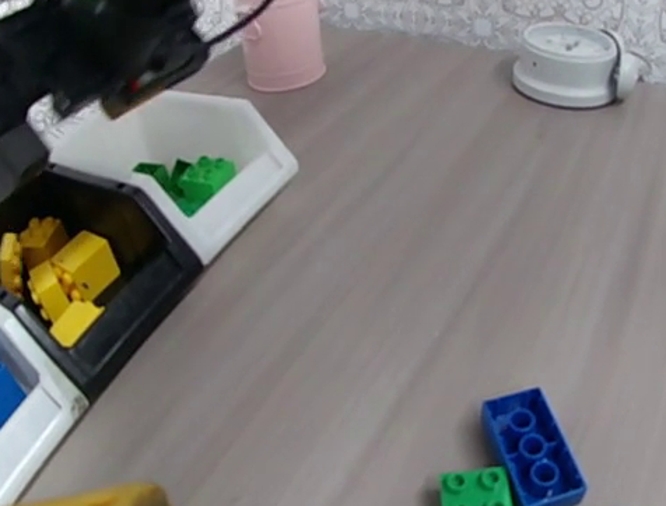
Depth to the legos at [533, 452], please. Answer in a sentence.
The depth is 262 mm.

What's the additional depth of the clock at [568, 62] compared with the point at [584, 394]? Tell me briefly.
By about 223 mm.

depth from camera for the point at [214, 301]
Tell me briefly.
Around 391 mm.

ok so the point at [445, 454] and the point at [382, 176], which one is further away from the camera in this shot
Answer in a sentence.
It's the point at [382, 176].

